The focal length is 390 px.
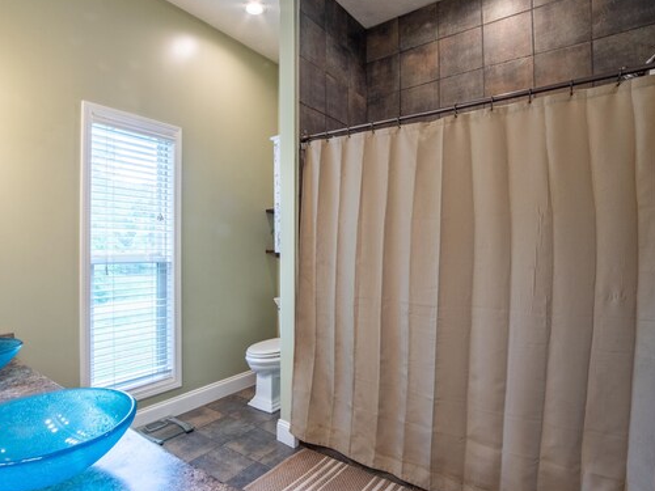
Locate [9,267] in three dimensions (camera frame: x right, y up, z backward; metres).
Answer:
(-1.59, -0.11, -1.85)

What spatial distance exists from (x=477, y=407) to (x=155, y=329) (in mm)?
1968

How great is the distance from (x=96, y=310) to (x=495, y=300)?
2140 mm

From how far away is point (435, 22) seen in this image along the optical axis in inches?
105

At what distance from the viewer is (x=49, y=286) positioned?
6.54ft

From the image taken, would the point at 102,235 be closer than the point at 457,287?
No

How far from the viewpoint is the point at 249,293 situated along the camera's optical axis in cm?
316

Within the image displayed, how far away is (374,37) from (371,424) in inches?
104

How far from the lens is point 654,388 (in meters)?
1.42

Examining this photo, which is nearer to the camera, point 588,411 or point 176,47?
point 588,411

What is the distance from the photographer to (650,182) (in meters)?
1.44

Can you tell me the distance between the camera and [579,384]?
5.14ft

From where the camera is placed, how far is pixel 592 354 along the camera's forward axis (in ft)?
5.04

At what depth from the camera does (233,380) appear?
3.02 m

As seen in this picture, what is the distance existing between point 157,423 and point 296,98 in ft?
7.23

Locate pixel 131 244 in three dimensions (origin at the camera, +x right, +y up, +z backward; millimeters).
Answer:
(-1239, 9, -2379)

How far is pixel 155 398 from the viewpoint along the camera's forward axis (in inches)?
98.1

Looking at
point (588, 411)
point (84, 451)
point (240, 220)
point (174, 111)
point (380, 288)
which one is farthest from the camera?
point (240, 220)

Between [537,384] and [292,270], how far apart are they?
1303 mm

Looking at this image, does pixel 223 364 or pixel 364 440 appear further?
pixel 223 364

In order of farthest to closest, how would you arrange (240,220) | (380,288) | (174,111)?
(240,220) > (174,111) > (380,288)

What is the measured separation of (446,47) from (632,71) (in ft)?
4.56

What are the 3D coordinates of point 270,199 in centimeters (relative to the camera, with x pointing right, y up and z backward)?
(-50, 40, -335)
